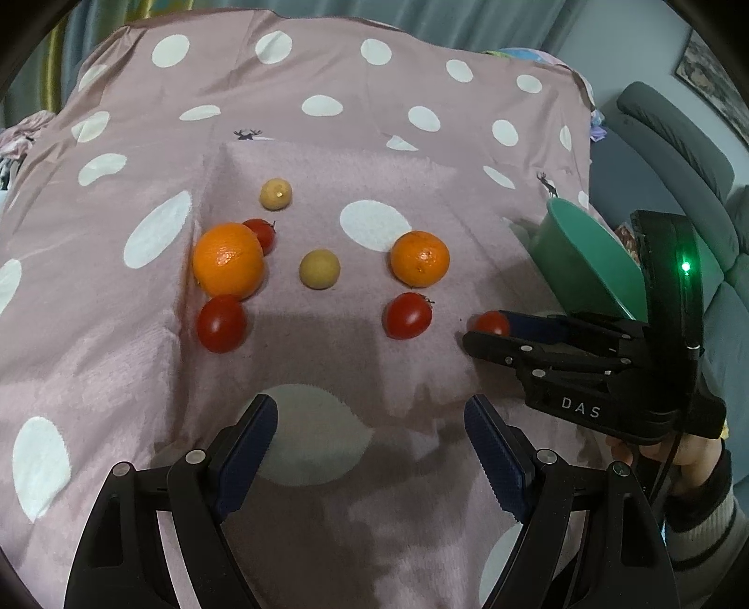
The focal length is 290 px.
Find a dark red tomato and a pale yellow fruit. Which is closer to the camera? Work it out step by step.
Dark red tomato: at (222, 320), depth ≈ 13.3 cm
Pale yellow fruit: at (321, 267), depth ≈ 17.8 cm
Compare the depths: 13.3 < 17.8
Closer: dark red tomato
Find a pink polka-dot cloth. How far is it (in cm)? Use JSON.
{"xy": [370, 504], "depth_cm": 10.1}
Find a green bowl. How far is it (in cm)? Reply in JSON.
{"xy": [586, 267], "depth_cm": 18.1}
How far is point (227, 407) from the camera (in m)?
0.13
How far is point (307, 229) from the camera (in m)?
0.22
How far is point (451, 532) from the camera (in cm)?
10.0
